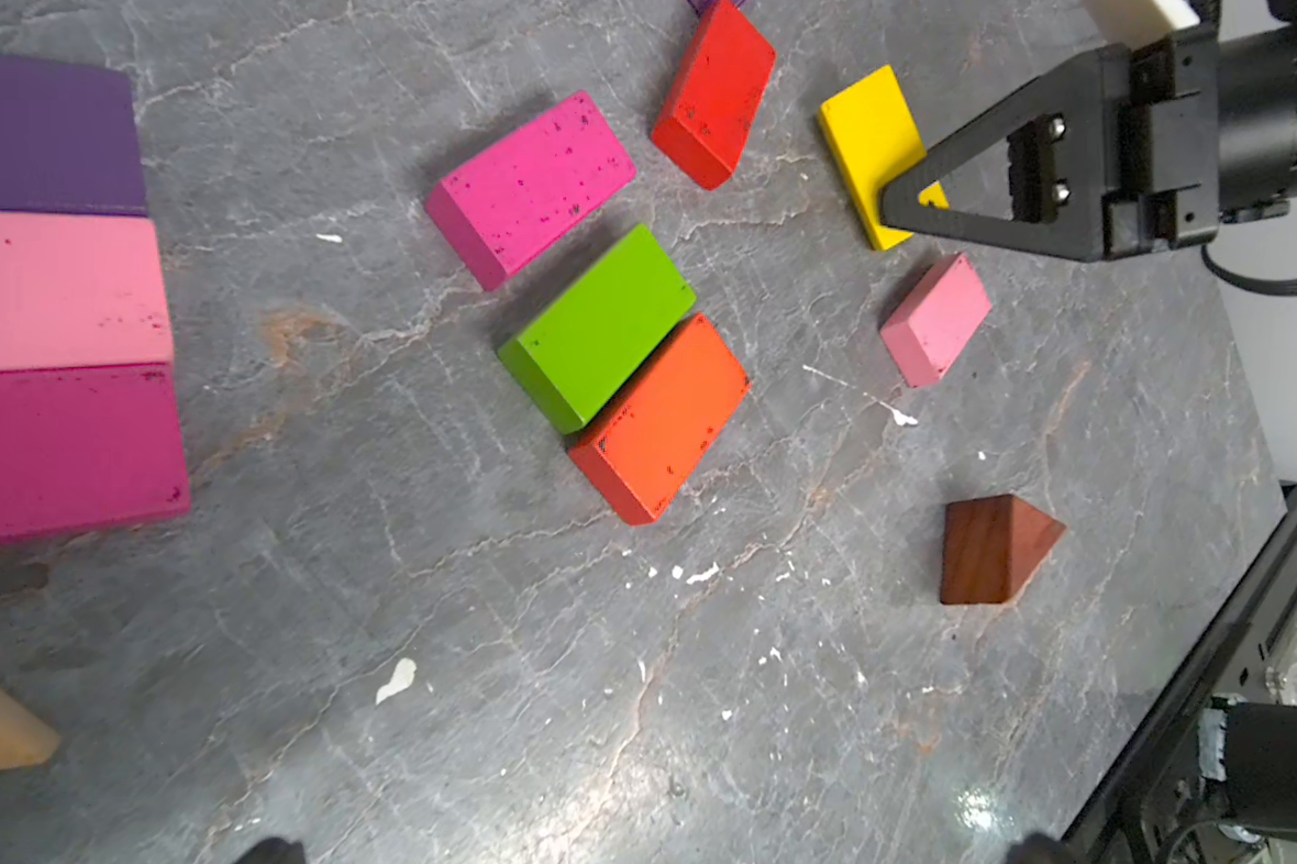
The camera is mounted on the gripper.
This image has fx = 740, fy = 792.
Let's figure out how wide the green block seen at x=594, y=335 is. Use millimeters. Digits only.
29
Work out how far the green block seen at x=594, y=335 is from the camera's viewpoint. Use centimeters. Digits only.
20.9
